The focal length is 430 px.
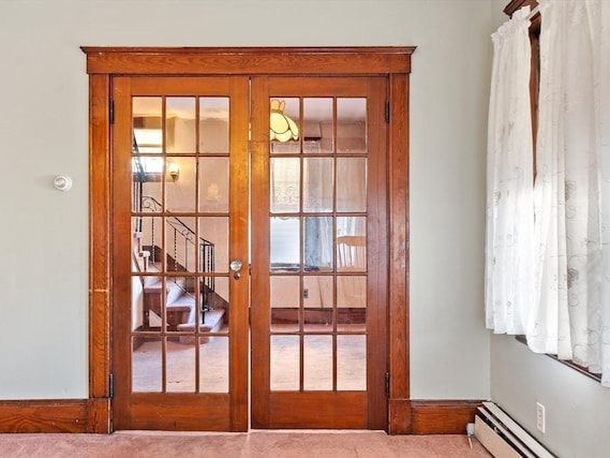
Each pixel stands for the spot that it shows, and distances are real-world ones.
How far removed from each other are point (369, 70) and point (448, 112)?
53cm

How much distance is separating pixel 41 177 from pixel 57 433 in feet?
4.93

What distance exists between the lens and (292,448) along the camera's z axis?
236 centimetres

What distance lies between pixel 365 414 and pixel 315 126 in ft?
5.74

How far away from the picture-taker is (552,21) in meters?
1.71

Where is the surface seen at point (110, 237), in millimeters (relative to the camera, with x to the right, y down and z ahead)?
(-1156, 51, 2606)

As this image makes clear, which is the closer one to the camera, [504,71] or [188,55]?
[504,71]

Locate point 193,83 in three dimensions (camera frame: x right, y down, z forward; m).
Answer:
(-0.66, -0.87, 2.59)

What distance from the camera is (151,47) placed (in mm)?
2568

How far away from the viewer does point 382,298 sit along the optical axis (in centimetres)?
257

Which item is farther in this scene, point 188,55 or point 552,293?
point 188,55

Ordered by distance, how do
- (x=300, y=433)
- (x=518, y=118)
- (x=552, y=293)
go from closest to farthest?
(x=552, y=293)
(x=518, y=118)
(x=300, y=433)

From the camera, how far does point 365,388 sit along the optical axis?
256cm

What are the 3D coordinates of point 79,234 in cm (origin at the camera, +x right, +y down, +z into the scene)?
(-133, 3, 259)

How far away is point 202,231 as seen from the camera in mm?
2609

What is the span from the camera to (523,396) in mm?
2156

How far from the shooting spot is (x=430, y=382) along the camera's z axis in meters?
2.54

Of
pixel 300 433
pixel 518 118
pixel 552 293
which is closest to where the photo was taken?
pixel 552 293

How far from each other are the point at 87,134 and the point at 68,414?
1649 mm

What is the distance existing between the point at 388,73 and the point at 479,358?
5.85 ft

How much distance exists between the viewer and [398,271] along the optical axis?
8.30 feet

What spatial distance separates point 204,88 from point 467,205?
172 centimetres

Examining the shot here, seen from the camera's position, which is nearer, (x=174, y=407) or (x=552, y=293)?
(x=552, y=293)
